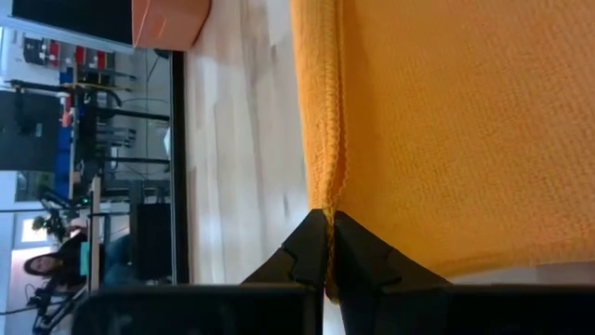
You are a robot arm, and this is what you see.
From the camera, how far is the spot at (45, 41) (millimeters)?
Depth: 3389 millimeters.

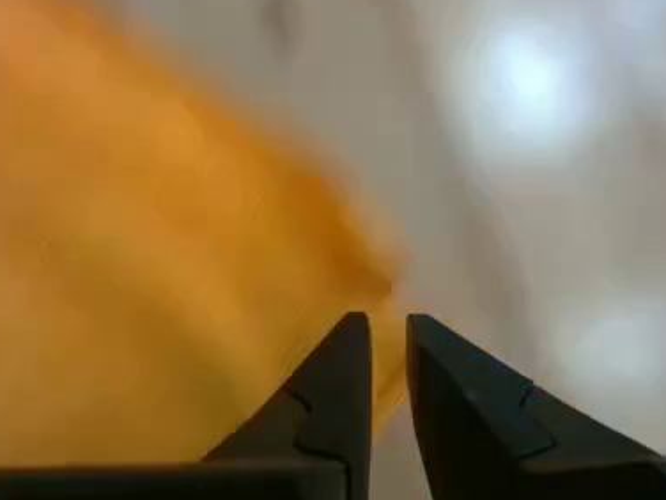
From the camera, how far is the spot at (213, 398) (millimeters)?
Depth: 113 millimeters.

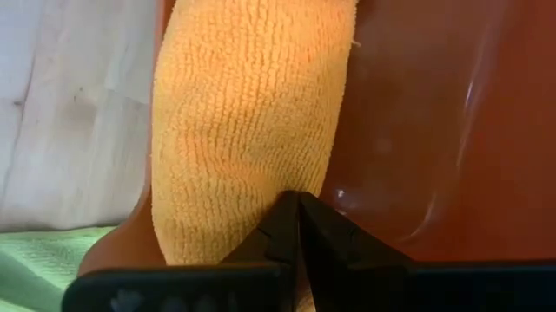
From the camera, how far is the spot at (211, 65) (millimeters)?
Depth: 84 millimeters.

